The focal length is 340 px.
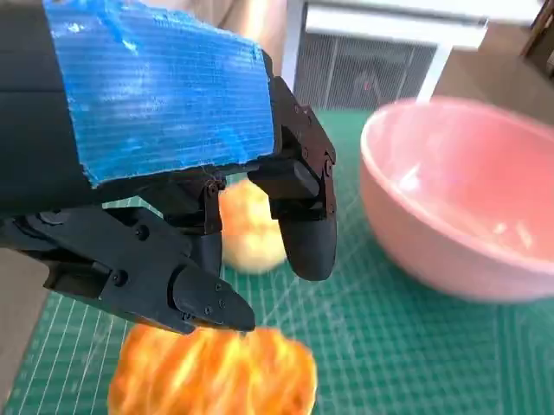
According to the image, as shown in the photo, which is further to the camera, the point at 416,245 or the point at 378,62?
the point at 378,62

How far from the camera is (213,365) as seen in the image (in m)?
0.177

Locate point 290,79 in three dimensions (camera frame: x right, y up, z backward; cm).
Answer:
(5.4, 48.7, -126.1)

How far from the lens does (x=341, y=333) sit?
24.4 centimetres

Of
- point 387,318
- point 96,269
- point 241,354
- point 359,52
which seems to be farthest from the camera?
point 359,52

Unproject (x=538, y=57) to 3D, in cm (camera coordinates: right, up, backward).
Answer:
(192.5, 111.7, -246.5)

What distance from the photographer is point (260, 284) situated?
0.876ft

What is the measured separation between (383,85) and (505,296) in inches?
48.16

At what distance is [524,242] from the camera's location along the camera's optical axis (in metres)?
0.284

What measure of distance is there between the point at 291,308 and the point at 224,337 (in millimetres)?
79

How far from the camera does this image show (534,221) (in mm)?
284

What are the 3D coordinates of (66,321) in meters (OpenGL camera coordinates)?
(-0.144, -0.076, -0.231)

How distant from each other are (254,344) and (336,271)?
115 millimetres

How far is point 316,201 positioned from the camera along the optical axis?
0.139 m

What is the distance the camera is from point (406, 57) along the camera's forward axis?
1.199 metres

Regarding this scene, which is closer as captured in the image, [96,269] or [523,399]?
[96,269]

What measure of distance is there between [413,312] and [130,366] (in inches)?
7.95

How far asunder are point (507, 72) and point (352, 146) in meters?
2.797

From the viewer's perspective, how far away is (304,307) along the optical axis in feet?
0.842

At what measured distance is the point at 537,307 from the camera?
27.6cm

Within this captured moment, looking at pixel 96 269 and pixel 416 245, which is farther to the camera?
pixel 416 245

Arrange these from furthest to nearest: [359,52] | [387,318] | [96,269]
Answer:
[359,52] → [387,318] → [96,269]

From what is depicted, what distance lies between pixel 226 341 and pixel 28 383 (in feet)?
0.413
